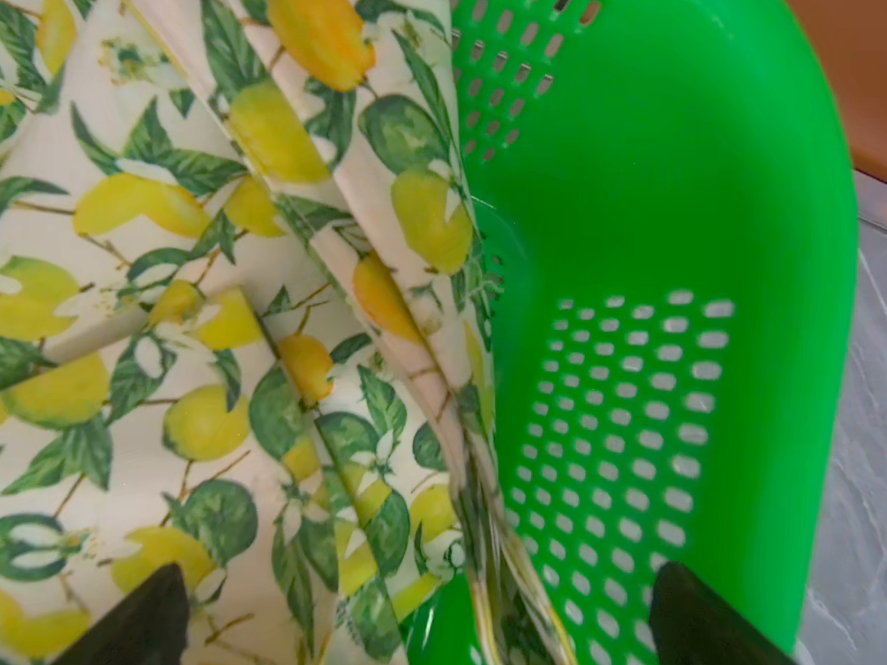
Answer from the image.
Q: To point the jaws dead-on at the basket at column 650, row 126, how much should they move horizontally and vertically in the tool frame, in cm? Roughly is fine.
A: It's 6 cm right and 7 cm up in the gripper's frame.
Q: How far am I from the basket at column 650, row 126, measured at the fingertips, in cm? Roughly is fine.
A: I estimate 12 cm.
